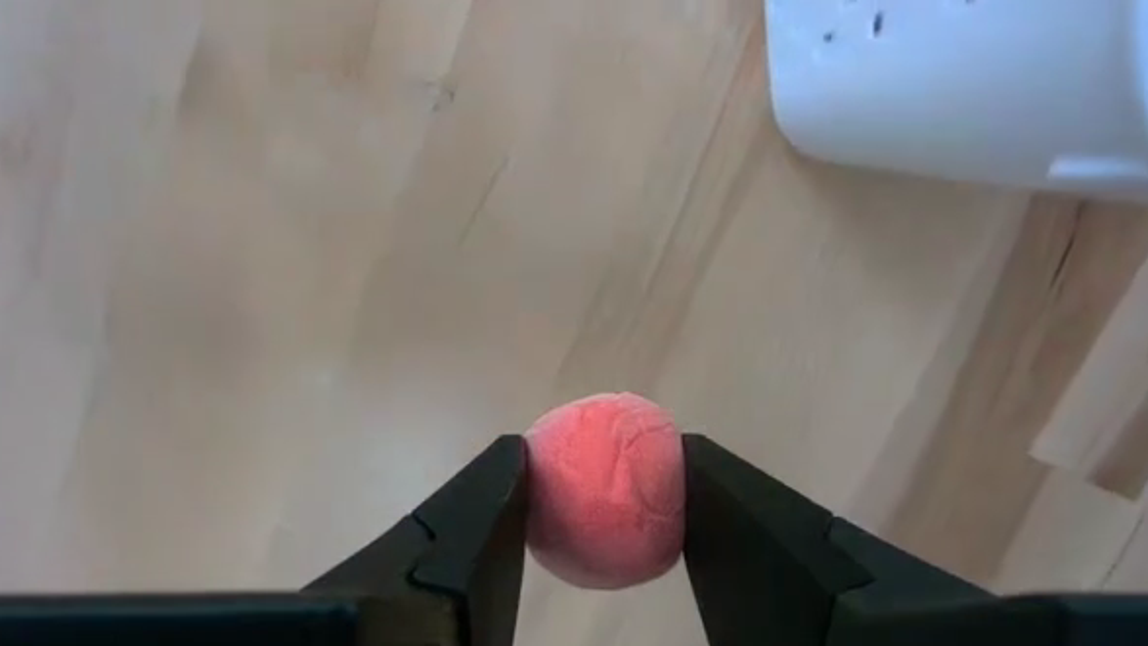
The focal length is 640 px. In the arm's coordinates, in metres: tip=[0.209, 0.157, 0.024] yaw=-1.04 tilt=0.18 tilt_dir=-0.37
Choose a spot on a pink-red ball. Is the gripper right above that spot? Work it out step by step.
Pink-red ball: pixel (603, 482)
Spot straight below the gripper: (612, 468)
Gap right in the image ≈ -0.004 m
Gap up in the image ≈ 0.005 m (measured in the arm's xy plane; from this camera angle, the point appears below the landing spot)
Image right, in the arm's axes = (cos(yaw), sin(yaw)) = (cos(-1.04), sin(-1.04)) = (0.506, -0.862)
Image up, in the arm's axes = (-sin(yaw), cos(yaw)) = (0.862, 0.506)
Move = gap right * image right + gap up * image up = -0.004 * (0.506, -0.862) + 0.005 * (0.862, 0.506) = (0.002, 0.006) m
New position = tip + move = (0.209, 0.157) + (0.002, 0.006) = (0.211, 0.163) m
Distance to move = sqrt(0.002^2 + 0.006^2) = 0.006 m
Lined up (within 0.02 m)? 0.006 < 0.02, so yes
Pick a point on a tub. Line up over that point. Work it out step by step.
Tub: pixel (961, 89)
Spot straight below the gripper: (612, 468)
Gap right in the image ≈ 0.038 m
Gap up in the image ≈ 0.058 m
Image right, in the arm's axes = (cos(yaw), sin(yaw)) = (cos(-1.04), sin(-1.04)) = (0.506, -0.862)
Image up, in the arm's axes = (-sin(yaw), cos(yaw)) = (0.862, 0.506)
Move = gap right * image right + gap up * image up = 0.038 * (0.506, -0.862) + 0.058 * (0.862, 0.506) = (0.069, -0.003) m
New position = tip + move = (0.209, 0.157) + (0.069, -0.003) = (0.278, 0.154) m
Distance to move = sqrt(0.069^2 + (-0.003)^2) = 0.069 m
Already lined up (within 0.02 m)? 0.069 >= 0.02, so no
